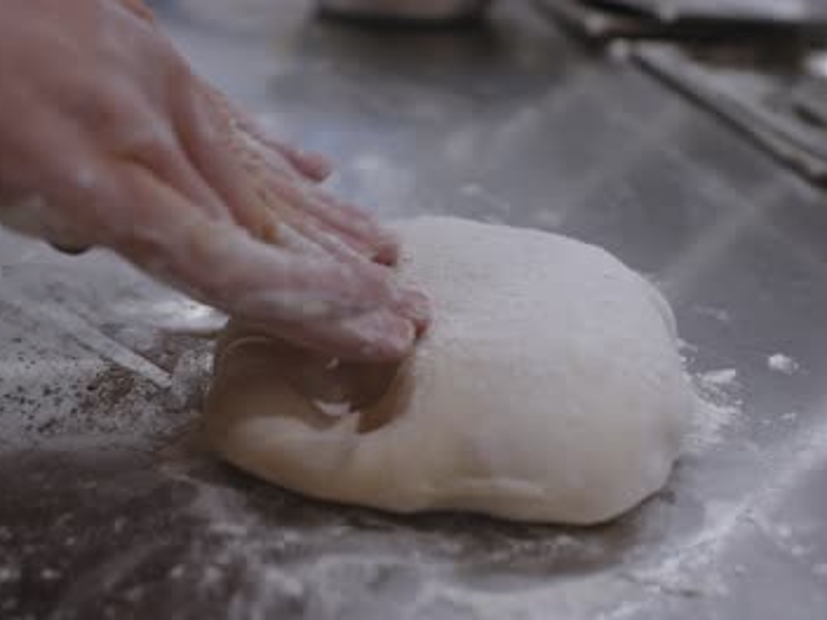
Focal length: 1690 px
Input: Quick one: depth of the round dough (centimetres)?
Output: roughly 62.7 cm
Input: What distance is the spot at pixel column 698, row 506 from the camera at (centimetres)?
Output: roughly 66.0 cm
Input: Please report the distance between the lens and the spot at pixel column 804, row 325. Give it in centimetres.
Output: roughly 80.8 cm
